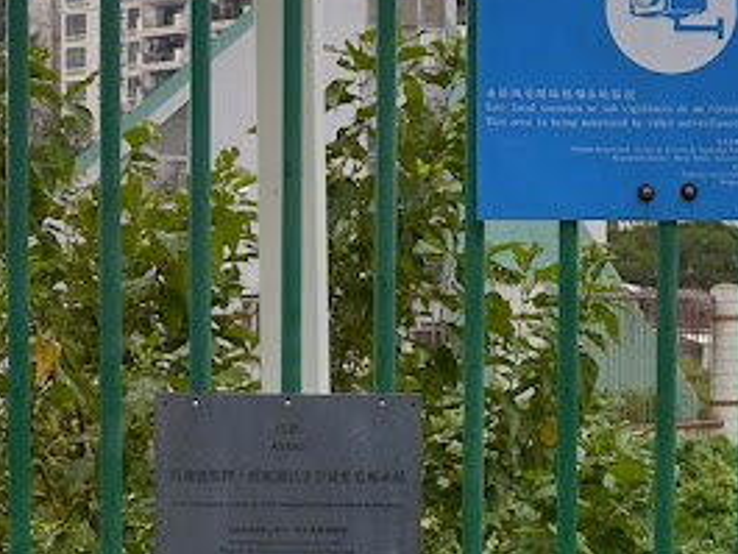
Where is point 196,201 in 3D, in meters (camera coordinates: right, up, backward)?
(-0.22, 0.10, -2.07)

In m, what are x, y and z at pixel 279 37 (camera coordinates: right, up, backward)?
(-0.12, 0.32, -2.15)

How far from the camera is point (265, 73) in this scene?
2151 mm

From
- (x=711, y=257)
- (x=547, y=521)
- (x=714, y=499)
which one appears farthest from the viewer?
(x=711, y=257)

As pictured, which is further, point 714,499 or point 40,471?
point 714,499

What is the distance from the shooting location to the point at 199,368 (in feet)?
6.89

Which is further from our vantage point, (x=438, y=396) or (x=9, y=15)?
(x=438, y=396)

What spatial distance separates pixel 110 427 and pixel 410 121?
1.07 metres

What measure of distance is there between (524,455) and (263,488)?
3.10 ft

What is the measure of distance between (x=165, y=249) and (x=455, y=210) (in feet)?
1.77

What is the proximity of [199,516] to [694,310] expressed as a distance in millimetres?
10464

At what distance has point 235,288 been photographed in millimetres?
3063

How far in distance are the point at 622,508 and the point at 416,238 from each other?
64cm

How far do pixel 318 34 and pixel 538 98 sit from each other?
37 cm

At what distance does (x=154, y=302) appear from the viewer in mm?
2999

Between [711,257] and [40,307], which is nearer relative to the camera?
[40,307]

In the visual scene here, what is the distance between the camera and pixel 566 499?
6.49 feet

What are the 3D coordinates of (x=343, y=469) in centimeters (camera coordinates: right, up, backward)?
(-3, -26, -207)

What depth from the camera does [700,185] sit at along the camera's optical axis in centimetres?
195

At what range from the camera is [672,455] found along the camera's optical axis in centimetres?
196

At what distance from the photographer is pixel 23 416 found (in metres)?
2.12

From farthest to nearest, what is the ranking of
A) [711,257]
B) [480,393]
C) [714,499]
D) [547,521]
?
[711,257] → [714,499] → [547,521] → [480,393]

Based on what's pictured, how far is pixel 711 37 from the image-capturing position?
1.97 m
